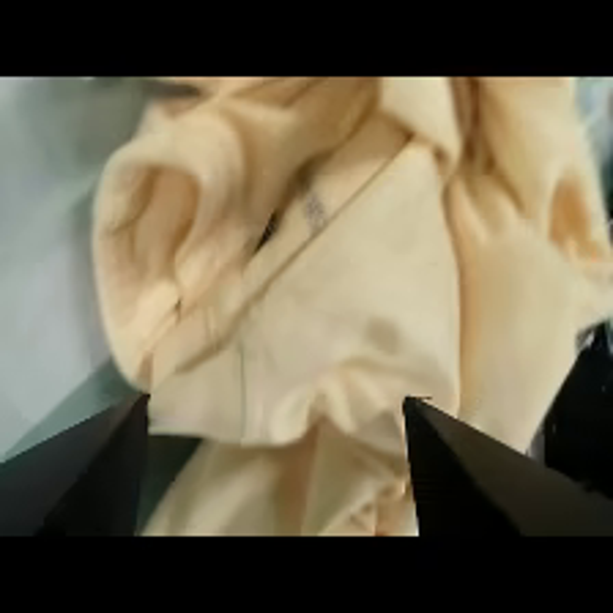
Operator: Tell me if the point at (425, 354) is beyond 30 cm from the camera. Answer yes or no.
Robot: no
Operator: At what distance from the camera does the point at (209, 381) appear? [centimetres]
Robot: Maybe 16.9 cm.
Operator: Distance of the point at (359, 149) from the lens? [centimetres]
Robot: About 18.4 cm.
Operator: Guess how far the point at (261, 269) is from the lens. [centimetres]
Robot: About 17.6 cm from the camera.
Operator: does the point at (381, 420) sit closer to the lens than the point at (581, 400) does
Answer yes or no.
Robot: yes
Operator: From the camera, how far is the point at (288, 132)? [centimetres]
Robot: It's 18.0 cm away.
